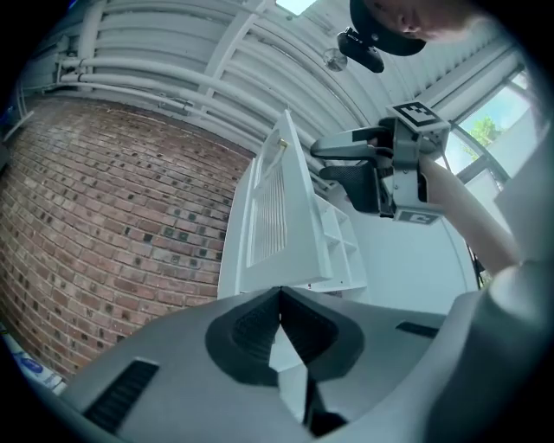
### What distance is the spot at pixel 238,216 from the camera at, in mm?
Approx. 525 millimeters.

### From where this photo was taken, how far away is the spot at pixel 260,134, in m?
Approx. 1.107 meters.

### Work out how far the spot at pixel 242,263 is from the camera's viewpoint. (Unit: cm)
Approx. 35.8 centimeters.

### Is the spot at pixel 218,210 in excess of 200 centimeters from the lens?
No.

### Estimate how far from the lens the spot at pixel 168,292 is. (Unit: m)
Approx. 0.414 meters.

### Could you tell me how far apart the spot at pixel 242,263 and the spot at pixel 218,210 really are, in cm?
Approx. 49.4 centimeters.

